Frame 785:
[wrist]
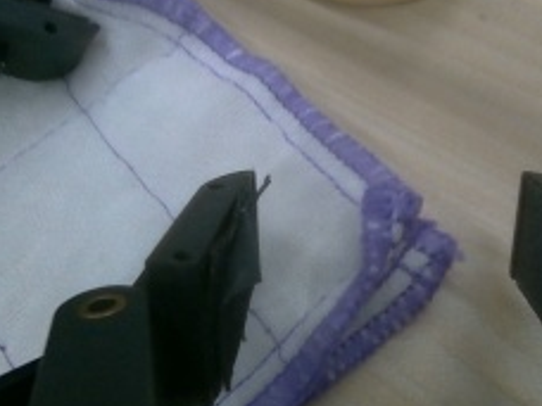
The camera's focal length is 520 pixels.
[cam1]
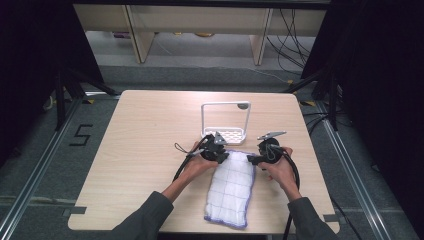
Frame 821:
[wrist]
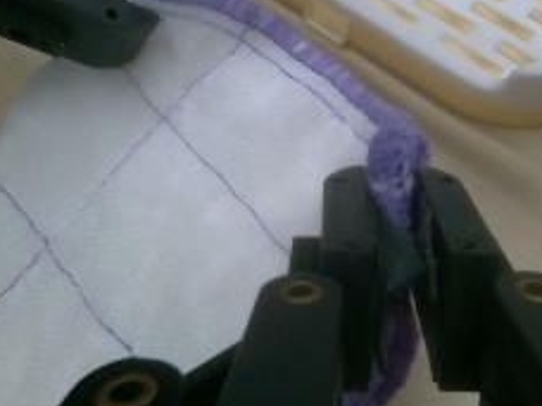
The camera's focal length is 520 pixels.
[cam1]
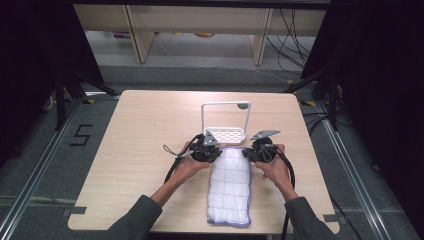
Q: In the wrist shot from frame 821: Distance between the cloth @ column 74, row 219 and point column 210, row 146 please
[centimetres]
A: 4.1
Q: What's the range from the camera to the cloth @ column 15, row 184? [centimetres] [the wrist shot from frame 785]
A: 12.3
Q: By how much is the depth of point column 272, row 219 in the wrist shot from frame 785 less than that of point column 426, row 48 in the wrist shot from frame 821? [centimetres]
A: 4.6
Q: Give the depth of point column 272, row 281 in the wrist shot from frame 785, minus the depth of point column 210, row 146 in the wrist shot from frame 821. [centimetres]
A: -2.8
